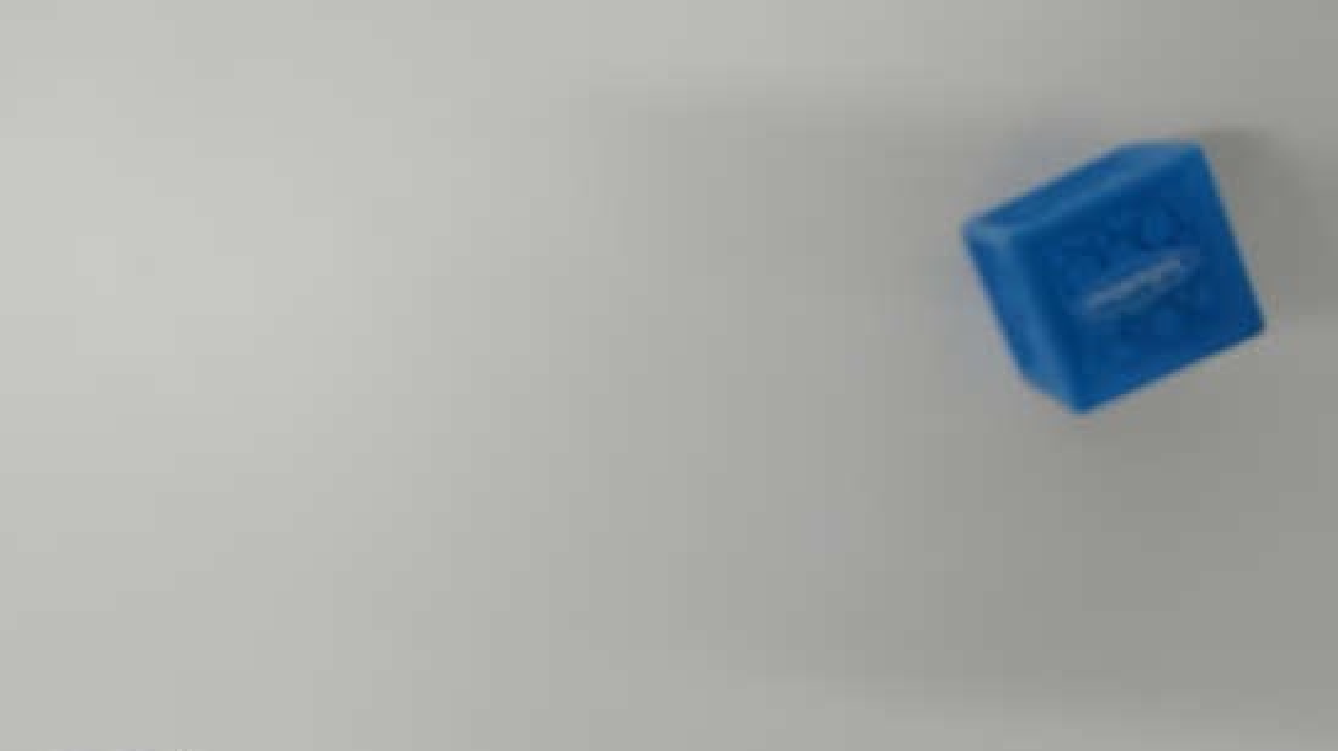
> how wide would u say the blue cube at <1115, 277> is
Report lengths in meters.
0.066 m
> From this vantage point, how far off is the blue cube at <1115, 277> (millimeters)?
331 mm
